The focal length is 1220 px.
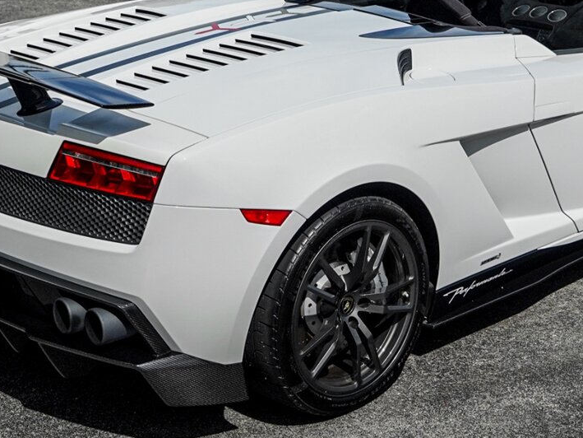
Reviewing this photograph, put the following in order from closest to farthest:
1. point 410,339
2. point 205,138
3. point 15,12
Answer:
1. point 205,138
2. point 410,339
3. point 15,12

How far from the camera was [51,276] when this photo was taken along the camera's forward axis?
3.60 metres

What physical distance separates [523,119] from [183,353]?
153cm

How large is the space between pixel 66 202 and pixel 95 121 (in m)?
0.25

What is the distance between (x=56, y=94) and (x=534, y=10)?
2.35 meters

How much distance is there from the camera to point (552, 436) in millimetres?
3882

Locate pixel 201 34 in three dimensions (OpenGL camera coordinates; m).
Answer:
(-0.32, 0.67, -4.40)

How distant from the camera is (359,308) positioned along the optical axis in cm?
391

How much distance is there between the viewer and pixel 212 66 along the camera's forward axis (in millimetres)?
4056

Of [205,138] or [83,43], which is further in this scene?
[83,43]

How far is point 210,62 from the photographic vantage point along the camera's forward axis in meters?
4.09

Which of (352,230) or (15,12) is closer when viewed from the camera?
(352,230)

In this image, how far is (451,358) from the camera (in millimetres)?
4436

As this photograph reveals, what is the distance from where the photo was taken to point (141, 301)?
11.4ft

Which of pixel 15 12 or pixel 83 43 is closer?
pixel 83 43

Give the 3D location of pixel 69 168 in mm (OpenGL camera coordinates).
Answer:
(-643, 147, -3563)

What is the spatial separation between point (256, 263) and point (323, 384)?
1.83ft

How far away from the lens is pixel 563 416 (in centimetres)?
401

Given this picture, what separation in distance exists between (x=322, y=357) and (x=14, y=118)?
1.20 metres

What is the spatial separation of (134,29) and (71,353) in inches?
54.5

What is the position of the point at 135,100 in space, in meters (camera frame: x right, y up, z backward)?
(-0.47, 0.35, -3.67)

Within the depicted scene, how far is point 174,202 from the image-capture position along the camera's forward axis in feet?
11.2

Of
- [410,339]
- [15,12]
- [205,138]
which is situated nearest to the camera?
[205,138]
